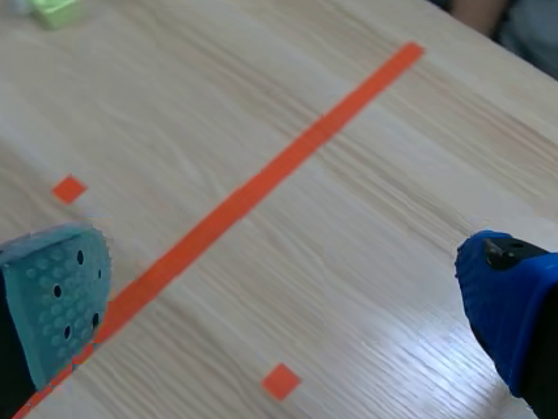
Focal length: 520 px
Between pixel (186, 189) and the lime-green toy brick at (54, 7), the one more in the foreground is pixel (186, 189).
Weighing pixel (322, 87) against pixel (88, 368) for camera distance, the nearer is pixel (88, 368).
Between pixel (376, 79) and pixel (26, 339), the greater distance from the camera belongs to pixel (376, 79).
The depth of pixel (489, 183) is 42.5 centimetres.
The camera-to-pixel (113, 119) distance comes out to 44.8 centimetres.
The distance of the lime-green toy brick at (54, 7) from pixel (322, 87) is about 24.9 centimetres.
